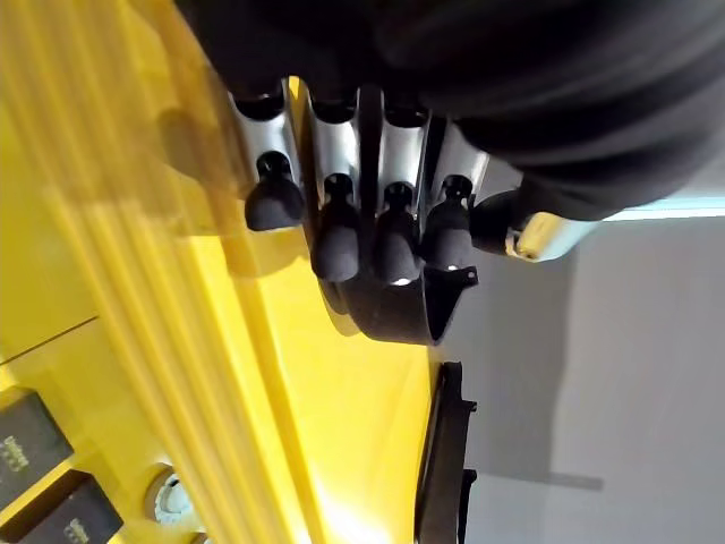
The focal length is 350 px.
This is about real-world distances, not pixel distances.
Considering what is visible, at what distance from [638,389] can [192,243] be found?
971 mm

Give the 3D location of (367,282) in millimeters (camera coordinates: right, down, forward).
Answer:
(-1, -4, 129)

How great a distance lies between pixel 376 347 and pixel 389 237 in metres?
0.105

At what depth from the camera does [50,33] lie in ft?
0.241

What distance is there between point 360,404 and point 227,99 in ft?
0.454

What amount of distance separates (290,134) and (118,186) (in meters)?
0.041

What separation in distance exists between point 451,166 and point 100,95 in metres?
0.084

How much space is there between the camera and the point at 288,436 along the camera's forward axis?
112 millimetres

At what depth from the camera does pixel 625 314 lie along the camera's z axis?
2.388 feet

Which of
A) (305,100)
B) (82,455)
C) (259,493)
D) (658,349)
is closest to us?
(305,100)

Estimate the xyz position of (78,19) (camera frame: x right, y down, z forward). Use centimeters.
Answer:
(-6.0, -5.6, 7.1)

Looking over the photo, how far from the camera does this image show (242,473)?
0.369 ft

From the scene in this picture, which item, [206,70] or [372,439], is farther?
[372,439]

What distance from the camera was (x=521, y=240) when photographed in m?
0.103

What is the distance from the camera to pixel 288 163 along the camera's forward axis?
91 mm

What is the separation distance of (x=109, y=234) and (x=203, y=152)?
0.098ft

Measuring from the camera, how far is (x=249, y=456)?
108 millimetres

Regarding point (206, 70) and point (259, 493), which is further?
point (259, 493)

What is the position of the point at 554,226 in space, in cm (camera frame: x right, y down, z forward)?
(4.6, -1.7, 8.8)

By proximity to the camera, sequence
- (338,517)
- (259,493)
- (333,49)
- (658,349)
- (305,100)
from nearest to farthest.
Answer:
(333,49), (305,100), (259,493), (338,517), (658,349)

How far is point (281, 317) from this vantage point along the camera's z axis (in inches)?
3.96

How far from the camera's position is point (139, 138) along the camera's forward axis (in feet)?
0.244

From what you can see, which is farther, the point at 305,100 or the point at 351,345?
the point at 351,345
